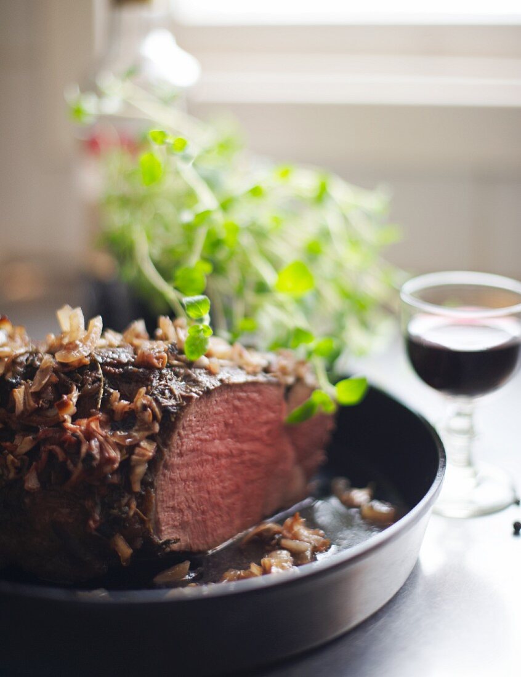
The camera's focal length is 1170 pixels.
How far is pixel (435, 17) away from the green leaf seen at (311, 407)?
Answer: 406 mm
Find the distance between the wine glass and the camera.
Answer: 576 mm
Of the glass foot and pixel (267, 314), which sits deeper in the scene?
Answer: pixel (267, 314)
